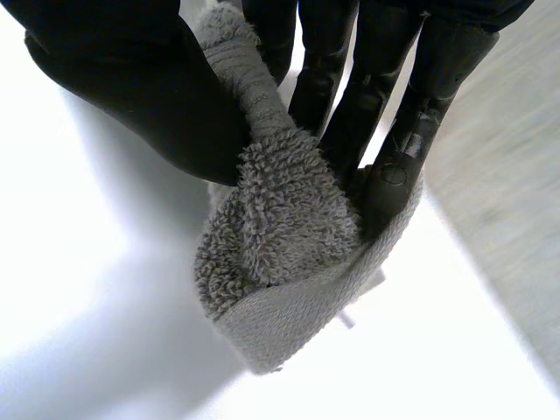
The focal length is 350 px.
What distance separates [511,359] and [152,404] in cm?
55.9

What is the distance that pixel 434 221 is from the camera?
625 mm

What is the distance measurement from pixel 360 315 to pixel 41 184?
11.72 inches

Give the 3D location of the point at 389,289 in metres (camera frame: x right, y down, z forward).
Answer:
(0.134, 0.097, 0.407)

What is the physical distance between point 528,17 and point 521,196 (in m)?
0.274

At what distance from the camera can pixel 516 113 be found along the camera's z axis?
1.763 feet

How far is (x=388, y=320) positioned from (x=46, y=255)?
0.321m

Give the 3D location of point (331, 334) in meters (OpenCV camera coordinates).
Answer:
(0.048, 0.113, 0.304)

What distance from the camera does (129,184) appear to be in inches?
10.23

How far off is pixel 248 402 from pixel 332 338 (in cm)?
10.3

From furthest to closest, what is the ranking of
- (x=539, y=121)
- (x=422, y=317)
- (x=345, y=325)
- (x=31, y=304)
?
(x=539, y=121), (x=422, y=317), (x=345, y=325), (x=31, y=304)

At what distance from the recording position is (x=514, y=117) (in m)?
0.540

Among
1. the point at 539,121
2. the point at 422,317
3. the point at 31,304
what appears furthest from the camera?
the point at 539,121

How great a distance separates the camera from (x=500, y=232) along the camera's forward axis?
560 mm

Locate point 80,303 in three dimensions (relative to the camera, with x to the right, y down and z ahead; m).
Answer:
(-0.122, 0.060, 0.213)

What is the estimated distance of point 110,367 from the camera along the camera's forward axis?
20.4cm

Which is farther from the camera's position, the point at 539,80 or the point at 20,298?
the point at 539,80

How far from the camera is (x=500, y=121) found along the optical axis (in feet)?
1.812

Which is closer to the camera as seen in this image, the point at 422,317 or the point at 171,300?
the point at 171,300

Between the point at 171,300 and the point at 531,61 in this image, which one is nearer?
the point at 171,300

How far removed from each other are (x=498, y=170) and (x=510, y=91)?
0.125 m

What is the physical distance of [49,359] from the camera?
0.643ft

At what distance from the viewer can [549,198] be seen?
51.4 cm
